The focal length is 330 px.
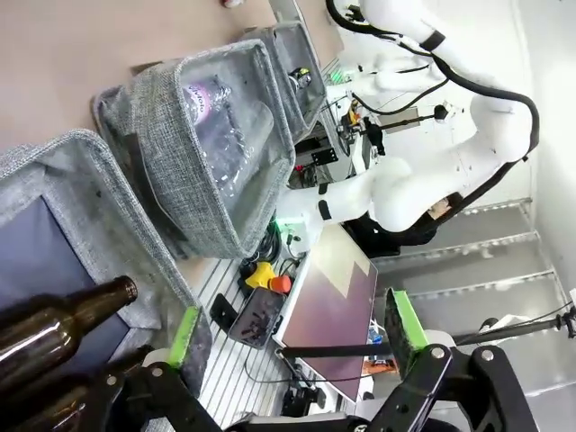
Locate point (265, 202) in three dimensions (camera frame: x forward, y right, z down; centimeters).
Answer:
(45.3, -3.1, -2.5)

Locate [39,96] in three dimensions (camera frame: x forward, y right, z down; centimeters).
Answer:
(22.3, -23.0, -11.5)

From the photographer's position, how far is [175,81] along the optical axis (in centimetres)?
24.8

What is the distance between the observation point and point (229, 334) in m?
0.57

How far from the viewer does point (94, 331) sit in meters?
0.25

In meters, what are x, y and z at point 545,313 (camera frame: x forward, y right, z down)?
(2.325, 2.453, 0.884)

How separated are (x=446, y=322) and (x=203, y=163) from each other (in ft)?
10.35

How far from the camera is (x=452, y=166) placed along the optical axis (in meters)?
0.64

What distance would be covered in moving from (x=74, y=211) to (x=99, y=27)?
223mm

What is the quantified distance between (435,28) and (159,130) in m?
0.47

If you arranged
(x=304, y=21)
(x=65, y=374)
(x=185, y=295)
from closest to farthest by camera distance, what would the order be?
(x=65, y=374), (x=185, y=295), (x=304, y=21)

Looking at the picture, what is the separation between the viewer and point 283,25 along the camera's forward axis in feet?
2.00

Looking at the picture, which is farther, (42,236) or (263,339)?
(263,339)

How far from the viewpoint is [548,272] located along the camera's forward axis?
8.522ft

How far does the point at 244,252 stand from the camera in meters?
0.34

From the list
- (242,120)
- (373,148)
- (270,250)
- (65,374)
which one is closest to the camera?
(65,374)

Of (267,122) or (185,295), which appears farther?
(267,122)

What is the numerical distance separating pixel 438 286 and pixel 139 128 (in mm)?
3424

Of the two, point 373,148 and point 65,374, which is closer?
point 65,374

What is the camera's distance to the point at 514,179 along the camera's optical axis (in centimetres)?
325.2

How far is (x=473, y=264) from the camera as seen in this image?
3.12 m

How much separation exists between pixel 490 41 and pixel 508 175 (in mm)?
1588

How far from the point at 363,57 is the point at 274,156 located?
2.76 m
